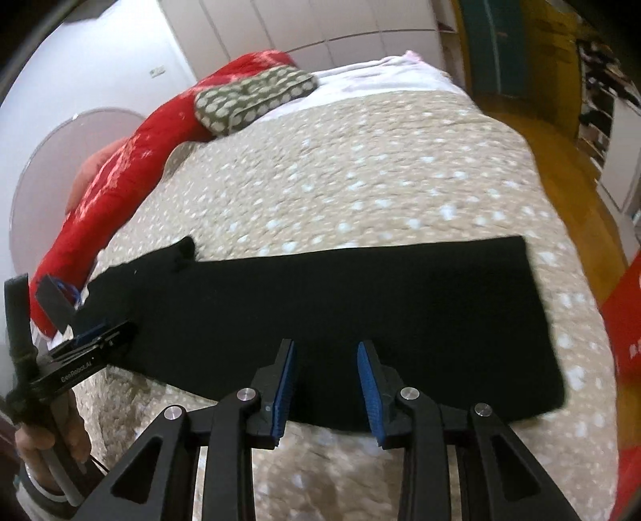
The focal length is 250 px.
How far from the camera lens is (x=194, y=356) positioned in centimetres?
16.6

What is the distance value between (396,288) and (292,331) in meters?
0.070

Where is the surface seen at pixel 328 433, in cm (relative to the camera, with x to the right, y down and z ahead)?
(0.4, 8.1, 11.7)

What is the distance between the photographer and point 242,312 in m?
0.174

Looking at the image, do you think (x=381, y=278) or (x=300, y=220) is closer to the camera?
(x=381, y=278)

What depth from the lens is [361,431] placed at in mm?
112

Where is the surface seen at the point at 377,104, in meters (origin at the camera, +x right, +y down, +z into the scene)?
(0.106, -0.339, 0.368)

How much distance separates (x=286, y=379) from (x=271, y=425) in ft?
0.081

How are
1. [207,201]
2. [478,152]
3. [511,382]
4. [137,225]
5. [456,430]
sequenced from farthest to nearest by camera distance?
[137,225]
[207,201]
[478,152]
[511,382]
[456,430]

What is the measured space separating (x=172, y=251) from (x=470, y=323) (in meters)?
0.279

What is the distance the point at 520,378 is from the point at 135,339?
312mm

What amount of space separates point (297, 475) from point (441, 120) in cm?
42.8

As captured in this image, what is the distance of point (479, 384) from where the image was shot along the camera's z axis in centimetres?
10.4

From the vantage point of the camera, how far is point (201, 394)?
14.9 centimetres

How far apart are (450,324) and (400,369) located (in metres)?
0.038

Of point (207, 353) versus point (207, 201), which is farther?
point (207, 201)

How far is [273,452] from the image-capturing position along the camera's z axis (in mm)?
118

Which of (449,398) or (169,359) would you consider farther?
(169,359)

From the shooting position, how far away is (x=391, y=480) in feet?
0.302

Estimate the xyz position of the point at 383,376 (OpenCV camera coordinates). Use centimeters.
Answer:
(2.4, 3.5, 8.7)

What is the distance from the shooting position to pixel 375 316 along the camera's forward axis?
0.142 m

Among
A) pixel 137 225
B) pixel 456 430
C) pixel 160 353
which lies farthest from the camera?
pixel 137 225

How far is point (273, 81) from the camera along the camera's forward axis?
24.65 inches
